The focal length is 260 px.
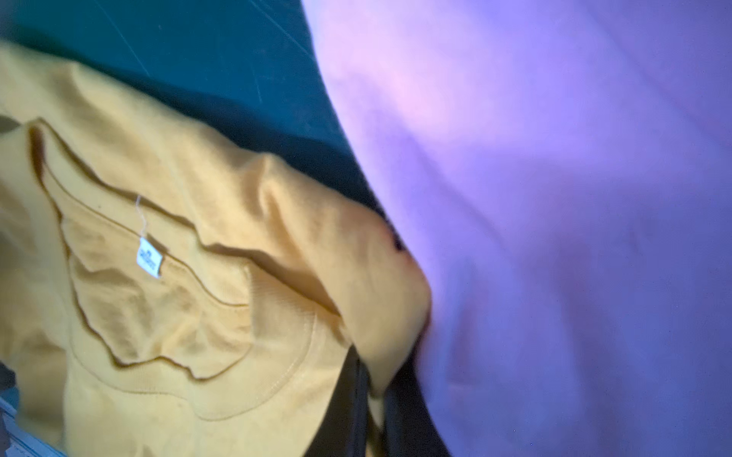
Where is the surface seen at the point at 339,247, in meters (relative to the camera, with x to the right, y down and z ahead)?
(-0.008, 0.008, 0.084)

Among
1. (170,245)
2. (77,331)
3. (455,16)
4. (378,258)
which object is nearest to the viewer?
(455,16)

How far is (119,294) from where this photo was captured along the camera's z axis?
0.13 m

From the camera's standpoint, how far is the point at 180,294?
119 millimetres

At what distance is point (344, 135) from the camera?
84mm

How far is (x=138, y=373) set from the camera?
13.9cm

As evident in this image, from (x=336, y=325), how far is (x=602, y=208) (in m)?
0.09

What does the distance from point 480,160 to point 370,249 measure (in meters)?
0.04

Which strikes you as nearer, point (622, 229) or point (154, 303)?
point (622, 229)

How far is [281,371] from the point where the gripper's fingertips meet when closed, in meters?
0.04

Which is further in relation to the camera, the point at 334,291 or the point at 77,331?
the point at 77,331

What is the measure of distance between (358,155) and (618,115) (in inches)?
2.57

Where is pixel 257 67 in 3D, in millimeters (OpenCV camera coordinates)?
(-37, -50, 89)

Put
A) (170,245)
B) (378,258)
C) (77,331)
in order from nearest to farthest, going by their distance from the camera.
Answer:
(378,258) → (170,245) → (77,331)

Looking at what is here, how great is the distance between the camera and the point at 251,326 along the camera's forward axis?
0.334 ft

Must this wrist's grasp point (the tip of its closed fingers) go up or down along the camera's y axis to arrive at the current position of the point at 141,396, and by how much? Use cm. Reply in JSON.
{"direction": "down", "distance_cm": 4.1}

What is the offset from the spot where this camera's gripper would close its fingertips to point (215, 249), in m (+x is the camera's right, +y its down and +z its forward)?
(-0.066, -0.040, 0.010)

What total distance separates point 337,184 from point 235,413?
0.11 metres

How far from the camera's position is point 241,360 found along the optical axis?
0.11 meters

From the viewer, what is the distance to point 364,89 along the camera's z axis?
74 millimetres

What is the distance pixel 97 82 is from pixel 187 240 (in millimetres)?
70

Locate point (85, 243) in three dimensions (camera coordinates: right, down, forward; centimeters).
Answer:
(-14.4, 1.1, 13.2)

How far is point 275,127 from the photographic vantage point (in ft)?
0.30

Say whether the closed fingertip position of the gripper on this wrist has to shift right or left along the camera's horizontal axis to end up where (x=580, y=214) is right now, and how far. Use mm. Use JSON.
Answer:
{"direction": "right", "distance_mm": 53}

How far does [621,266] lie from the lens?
6.9 centimetres

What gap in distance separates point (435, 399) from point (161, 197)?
13.2cm

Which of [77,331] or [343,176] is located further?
[77,331]
